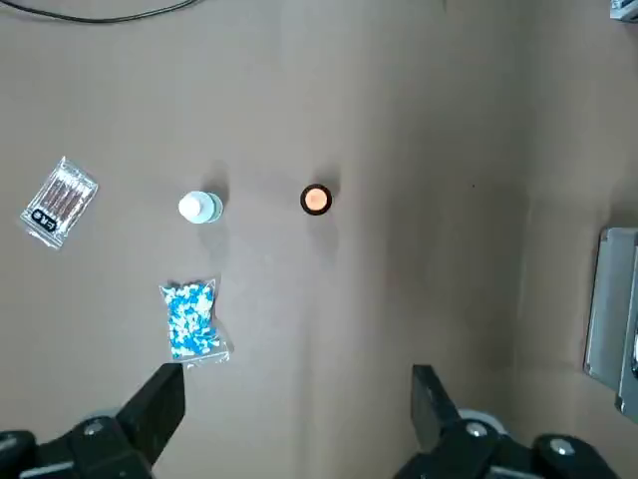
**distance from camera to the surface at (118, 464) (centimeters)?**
I'd estimate 7.7 centimeters.

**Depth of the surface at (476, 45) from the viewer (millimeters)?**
It's about 598 millimeters away.

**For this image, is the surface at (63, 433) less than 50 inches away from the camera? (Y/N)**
Y.

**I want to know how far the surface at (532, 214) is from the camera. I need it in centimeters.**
Looks like 62.2 centimeters.

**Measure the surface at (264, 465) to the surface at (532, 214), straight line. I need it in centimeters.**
About 60.7 centimeters apart.

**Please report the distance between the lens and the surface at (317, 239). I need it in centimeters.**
Close to 61.7 centimeters.

